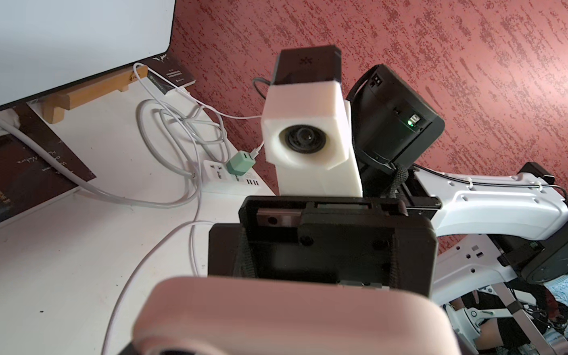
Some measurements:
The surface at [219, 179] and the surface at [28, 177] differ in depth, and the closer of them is the surface at [28, 177].
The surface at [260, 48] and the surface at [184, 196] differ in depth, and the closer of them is the surface at [184, 196].
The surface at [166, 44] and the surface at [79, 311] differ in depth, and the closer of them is the surface at [79, 311].
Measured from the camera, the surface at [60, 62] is 0.33m away.
